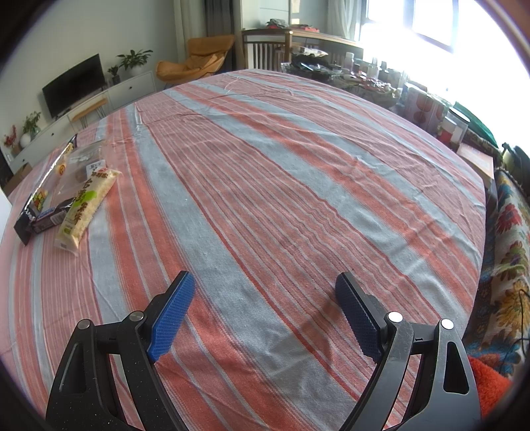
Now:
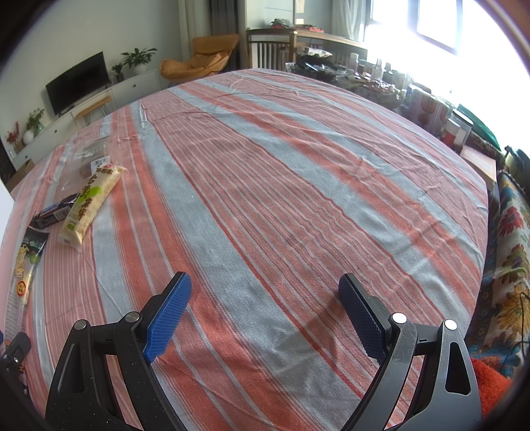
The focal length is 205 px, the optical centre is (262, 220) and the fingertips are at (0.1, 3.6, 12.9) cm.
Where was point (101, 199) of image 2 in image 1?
[96, 203]
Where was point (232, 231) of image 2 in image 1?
[225, 233]
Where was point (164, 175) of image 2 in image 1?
[158, 178]
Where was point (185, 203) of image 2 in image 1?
[179, 206]
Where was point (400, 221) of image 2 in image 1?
[396, 221]
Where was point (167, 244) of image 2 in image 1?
[161, 248]
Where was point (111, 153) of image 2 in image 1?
[106, 156]
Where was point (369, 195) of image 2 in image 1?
[364, 195]
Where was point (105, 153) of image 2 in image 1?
[100, 157]
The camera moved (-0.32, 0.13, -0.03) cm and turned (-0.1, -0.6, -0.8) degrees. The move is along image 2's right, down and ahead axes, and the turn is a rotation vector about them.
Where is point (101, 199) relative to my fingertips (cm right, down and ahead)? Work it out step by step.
In image 1: (96, 203)
Lens distortion: too large to triangulate
Estimated depth ≈ 15.3 cm
Right of the camera ≈ -15.7 cm
Down from the camera ≈ -2.0 cm
From the fingertips = (right, down, depth) − fingertips = (-15.7, -2.0, 15.3) − (0.1, 3.6, 12.9) = (-15.8, -5.6, 2.4) cm
Between the fingers? no
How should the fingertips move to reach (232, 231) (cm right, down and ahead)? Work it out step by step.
In image 1: (225, 233)
Lens distortion: small
Corrected for the turn = (225, 233) rotated by (0.1, 0.6, 0.8) degrees = (227, 232)
Shift in x = 227 − 232 = -5 px, too small to triangulate
Estimated depth ≈ 14.1 cm
Right of the camera = (x − centre x) × depth / focal length = (232 − 262) × 14.1 / 205 = -2.1 cm
Down from the camera = (y − centre y) × depth / focal length = (231 − 220) × 14.1 / 205 = 0.8 cm
From the fingertips = (right, down, depth) − fingertips = (-2.1, 0.8, 14.1) − (0.1, 3.6, 12.9) = (-2.2, -2.8, 1.2) cm
Between the fingers? no
